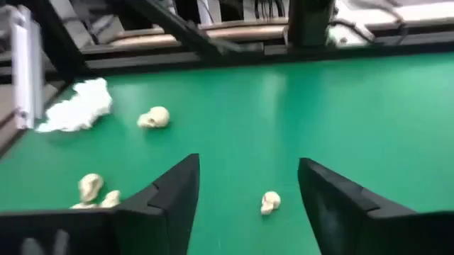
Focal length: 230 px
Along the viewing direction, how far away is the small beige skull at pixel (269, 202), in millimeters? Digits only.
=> 183
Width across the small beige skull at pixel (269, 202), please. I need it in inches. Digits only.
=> 0.6
